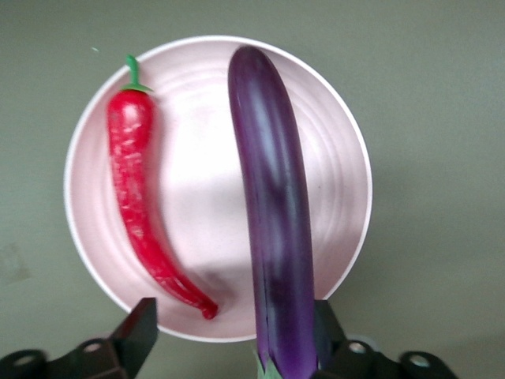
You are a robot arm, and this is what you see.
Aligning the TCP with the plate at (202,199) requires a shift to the left.
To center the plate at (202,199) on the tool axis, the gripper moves 2.7 cm to the left and 5.3 cm up.
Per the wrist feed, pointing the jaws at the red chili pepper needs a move up.
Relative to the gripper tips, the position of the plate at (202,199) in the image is higher.
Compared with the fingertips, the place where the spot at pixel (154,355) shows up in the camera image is lower.
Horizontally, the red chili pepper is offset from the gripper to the left.
